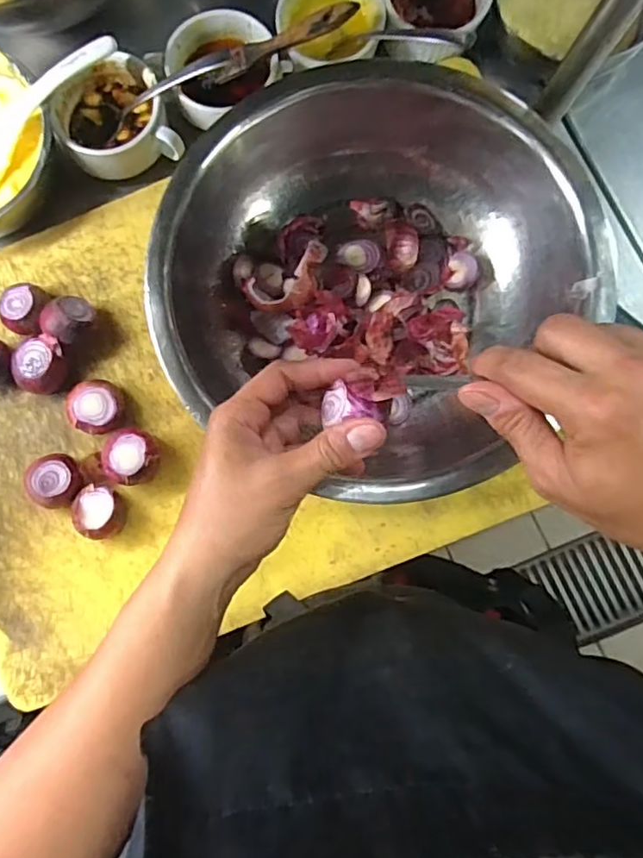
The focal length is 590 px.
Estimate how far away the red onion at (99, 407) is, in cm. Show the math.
Edge pixels: (65, 407), (126, 407)
Actual size: about 5.3 cm
Apparent size = 126 - 65 = 61 px
Depth = focal length * actual size / apparent size = 590 * 5.3 / 61 = 51.3 cm
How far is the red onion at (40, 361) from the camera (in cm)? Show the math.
Edge pixels: (40, 334), (39, 394)
Actual size: about 5.3 cm
Apparent size = sqrt((40 - 39)^2 + (394 - 334)^2) = 60 px
Depth = focal length * actual size / apparent size = 590 * 5.3 / 60 = 52.1 cm
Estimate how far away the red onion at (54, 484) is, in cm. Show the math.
Edge pixels: (24, 481), (84, 481)
Actual size: about 5.0 cm
Apparent size = 84 - 24 = 60 px
Depth = focal length * actual size / apparent size = 590 * 5.0 / 60 = 49.2 cm
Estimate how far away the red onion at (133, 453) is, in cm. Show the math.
Edge pixels: (99, 456), (159, 456)
Actual size: about 5.0 cm
Apparent size = 159 - 99 = 60 px
Depth = focal length * actual size / apparent size = 590 * 5.0 / 60 = 49.2 cm
